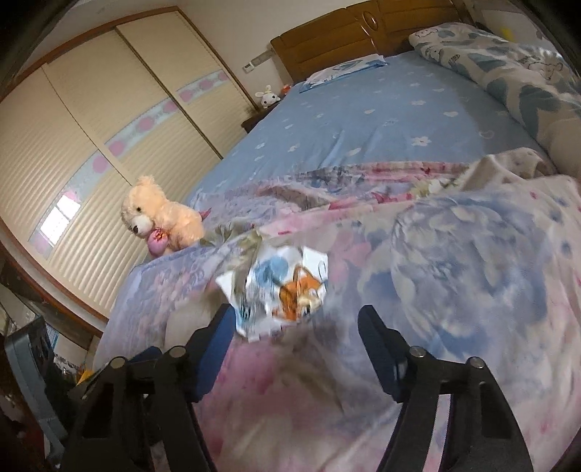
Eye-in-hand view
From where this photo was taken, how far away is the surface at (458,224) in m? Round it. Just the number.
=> 0.13
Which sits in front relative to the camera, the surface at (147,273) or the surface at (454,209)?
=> surface at (454,209)
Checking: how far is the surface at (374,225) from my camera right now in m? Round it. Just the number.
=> 0.17
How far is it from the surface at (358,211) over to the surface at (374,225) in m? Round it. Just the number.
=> 0.03
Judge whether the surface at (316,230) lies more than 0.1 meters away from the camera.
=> Yes
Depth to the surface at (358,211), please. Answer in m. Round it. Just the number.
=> 0.20
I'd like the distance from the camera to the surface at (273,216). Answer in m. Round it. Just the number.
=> 0.36
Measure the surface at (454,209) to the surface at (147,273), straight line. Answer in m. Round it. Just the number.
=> 0.50
